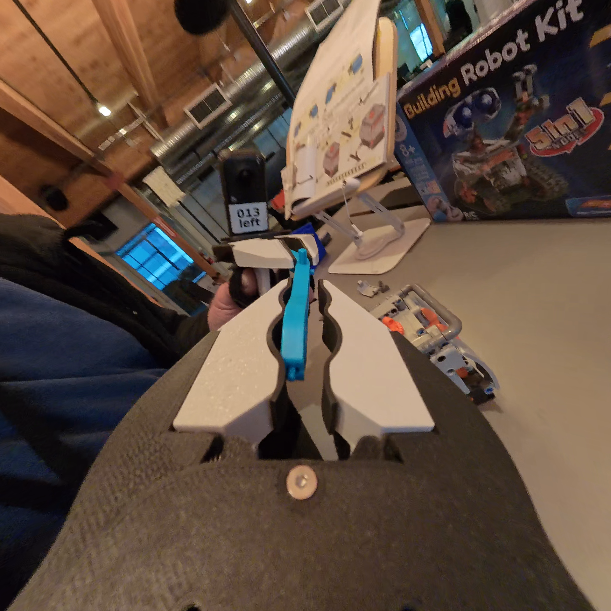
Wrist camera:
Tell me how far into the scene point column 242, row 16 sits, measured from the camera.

Roughly 1.013m.

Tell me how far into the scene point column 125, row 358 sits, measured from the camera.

Roughly 0.293m.

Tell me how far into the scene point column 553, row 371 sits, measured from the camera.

Roughly 0.214m.

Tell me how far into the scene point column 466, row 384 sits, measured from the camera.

Roughly 0.217m.

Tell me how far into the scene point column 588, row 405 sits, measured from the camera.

Roughly 0.186m.

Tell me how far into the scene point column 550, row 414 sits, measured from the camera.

Roughly 0.197m.

